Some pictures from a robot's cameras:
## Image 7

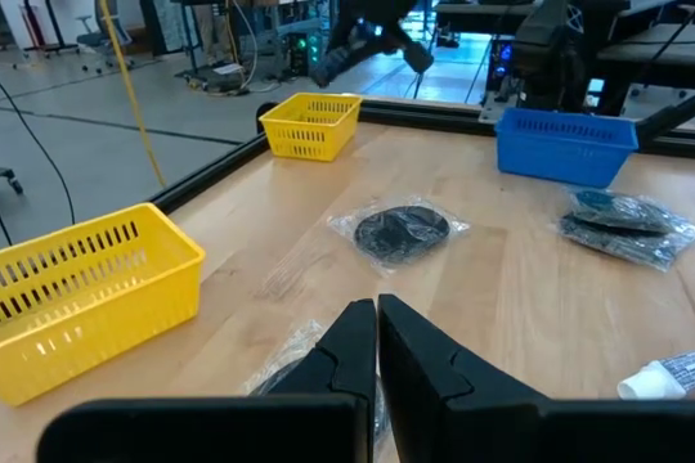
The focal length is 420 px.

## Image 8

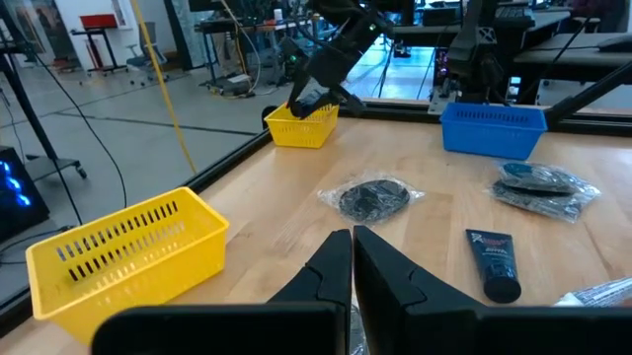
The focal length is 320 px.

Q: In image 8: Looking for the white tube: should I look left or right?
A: right
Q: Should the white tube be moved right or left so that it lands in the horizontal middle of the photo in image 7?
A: left
